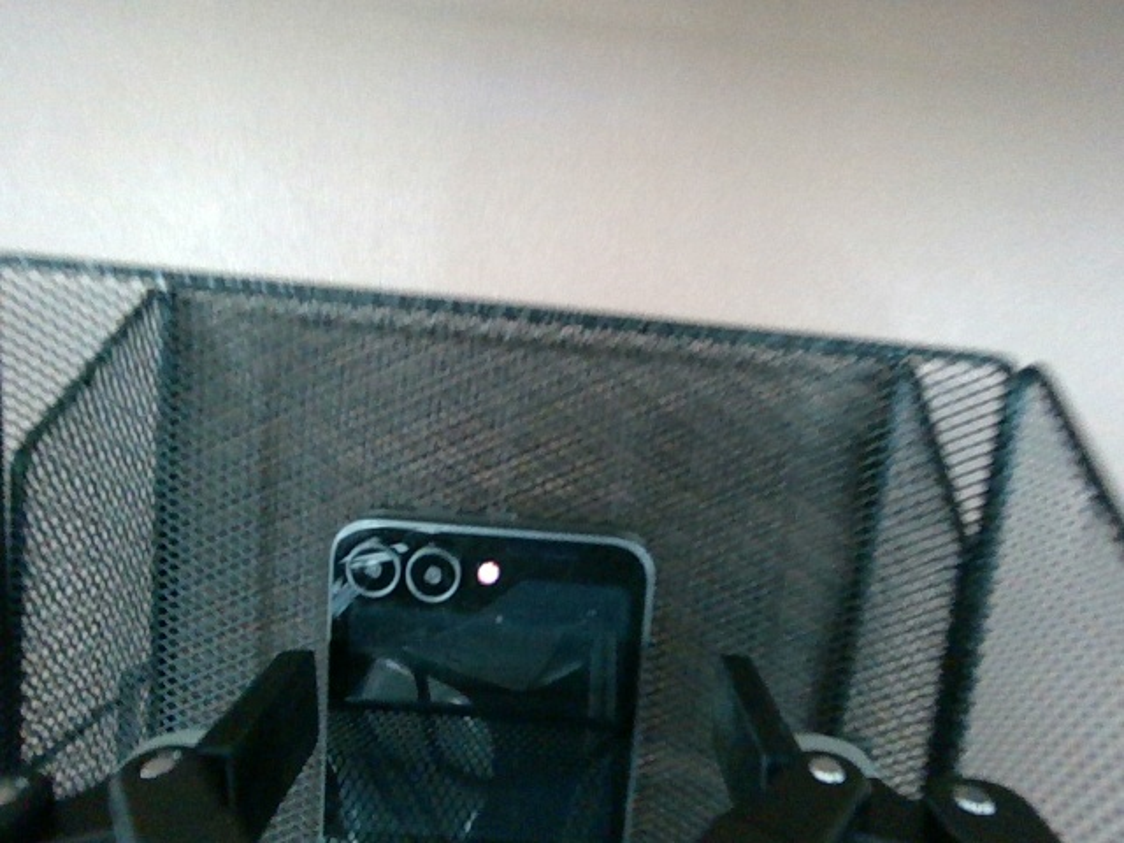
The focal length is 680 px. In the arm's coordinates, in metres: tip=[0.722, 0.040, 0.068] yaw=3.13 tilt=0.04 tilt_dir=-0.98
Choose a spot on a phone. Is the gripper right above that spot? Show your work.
Phone: pixel (489, 641)
Where the gripper would land: (521, 671)
Offset right in the picture ≈ -0.005 m
Offset up in the picture ≈ 0.013 m
Picture right, in the arm's axes = (cos(yaw), sin(yaw)) = (cos(3.13), sin(3.13)) = (-1.000, 0.012)
Picture up, in the arm's axes = (-sin(yaw), cos(yaw)) = (-0.012, -1.000)
Move = offset right · picture right + offset up · picture up = -0.005 · (-1.000, 0.012) + 0.013 · (-0.012, -1.000) = (0.005, -0.013) m
Goal = tip + move = (0.722, 0.040) + (0.005, -0.013) = (0.727, 0.027) m
Length of the move = √(0.005² + (-0.013)²) = 0.014 m
Lined up (within 0.02 m)? 0.014 < 0.02, so yes
